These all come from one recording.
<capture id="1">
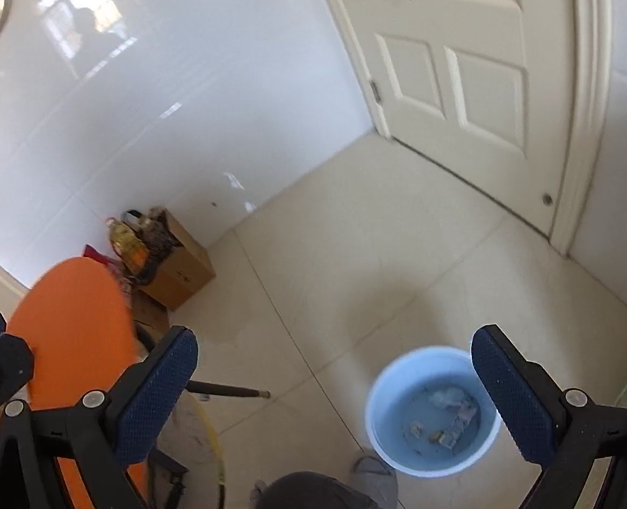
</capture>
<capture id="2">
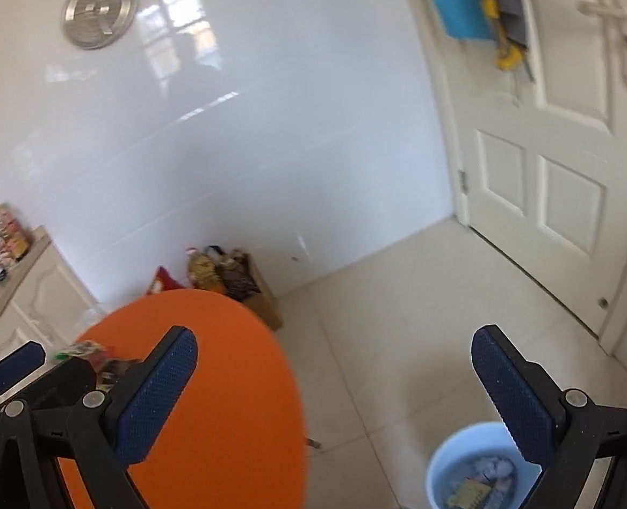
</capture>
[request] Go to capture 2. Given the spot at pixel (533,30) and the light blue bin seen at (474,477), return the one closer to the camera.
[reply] spot at pixel (533,30)
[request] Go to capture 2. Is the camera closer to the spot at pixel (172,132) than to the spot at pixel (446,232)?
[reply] yes
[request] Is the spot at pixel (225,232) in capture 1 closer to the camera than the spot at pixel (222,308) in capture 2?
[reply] no
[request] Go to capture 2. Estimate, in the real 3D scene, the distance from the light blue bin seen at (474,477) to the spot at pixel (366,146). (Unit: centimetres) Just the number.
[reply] 118.1
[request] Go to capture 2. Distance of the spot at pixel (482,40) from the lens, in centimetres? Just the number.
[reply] 68.5
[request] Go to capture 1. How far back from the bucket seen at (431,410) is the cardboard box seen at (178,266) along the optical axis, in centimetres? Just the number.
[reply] 45.9
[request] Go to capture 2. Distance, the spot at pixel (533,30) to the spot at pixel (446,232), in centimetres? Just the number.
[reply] 103.5
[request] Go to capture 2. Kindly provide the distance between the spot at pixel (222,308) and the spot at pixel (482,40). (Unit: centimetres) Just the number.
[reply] 92.3
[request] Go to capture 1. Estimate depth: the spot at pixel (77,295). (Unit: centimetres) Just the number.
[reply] 35.6
